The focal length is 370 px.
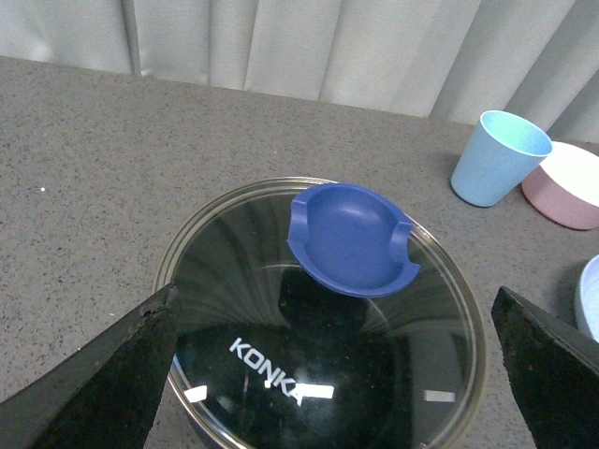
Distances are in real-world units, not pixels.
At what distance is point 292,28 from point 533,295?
369 millimetres

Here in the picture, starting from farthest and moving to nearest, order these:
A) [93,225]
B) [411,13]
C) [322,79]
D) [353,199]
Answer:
[322,79] > [411,13] > [93,225] > [353,199]

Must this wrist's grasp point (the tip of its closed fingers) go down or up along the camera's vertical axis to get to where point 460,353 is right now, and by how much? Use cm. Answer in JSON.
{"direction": "down", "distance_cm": 4.4}

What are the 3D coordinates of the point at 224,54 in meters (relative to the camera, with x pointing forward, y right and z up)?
(0.444, -0.089, 0.211)

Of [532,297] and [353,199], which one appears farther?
[532,297]

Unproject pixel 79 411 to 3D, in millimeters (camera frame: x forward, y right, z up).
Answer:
(61, -37, -30)

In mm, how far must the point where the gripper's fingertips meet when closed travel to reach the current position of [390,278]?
54

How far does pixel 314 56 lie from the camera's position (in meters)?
0.443

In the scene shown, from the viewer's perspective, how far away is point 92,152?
1.134 ft

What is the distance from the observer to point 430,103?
519mm

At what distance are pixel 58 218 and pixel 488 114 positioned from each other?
41.3 cm

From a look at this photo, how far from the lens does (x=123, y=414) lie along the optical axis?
74mm

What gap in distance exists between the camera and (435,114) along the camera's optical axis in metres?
0.549

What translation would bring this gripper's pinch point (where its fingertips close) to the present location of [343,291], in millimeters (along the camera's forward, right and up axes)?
(37, 6, -4)

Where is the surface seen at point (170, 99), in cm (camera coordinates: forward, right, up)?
(42.8, -14.8, 15.1)

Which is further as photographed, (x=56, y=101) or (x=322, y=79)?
(x=322, y=79)

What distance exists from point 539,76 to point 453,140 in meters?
0.158

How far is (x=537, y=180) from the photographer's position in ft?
1.385

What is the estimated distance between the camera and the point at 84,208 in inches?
11.89

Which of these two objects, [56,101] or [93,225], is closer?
[93,225]

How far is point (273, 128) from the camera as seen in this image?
1.417 ft

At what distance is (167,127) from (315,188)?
11.01 inches

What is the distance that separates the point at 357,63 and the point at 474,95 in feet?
0.608

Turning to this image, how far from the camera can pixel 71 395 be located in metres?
0.062

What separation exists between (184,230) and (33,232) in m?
0.160

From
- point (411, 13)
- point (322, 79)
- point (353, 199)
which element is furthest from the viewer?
point (322, 79)

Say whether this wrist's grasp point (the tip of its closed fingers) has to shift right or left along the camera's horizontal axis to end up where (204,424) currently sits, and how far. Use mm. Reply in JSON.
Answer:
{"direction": "left", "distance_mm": 46}
